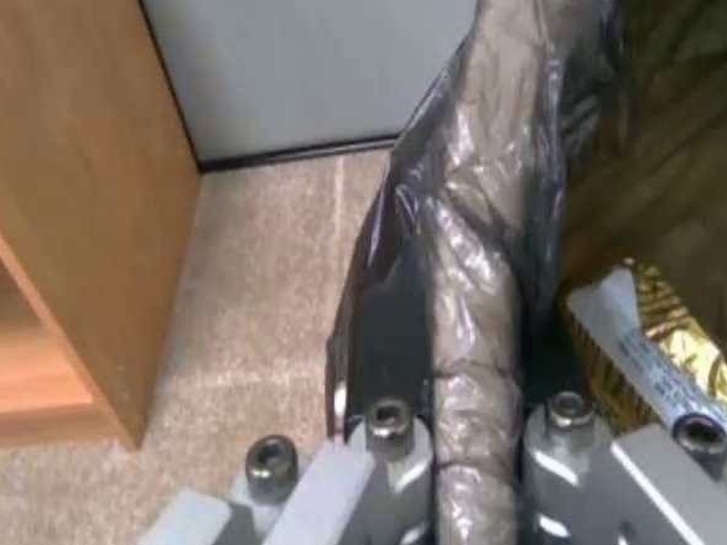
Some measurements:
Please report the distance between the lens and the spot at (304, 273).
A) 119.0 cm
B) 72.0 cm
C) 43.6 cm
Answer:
B
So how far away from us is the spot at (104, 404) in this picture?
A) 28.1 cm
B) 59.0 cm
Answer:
B
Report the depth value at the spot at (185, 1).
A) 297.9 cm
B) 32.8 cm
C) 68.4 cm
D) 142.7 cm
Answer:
C
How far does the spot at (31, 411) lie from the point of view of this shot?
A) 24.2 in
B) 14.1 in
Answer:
A
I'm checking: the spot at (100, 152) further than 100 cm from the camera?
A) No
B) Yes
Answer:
A
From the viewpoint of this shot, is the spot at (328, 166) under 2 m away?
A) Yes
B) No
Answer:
A
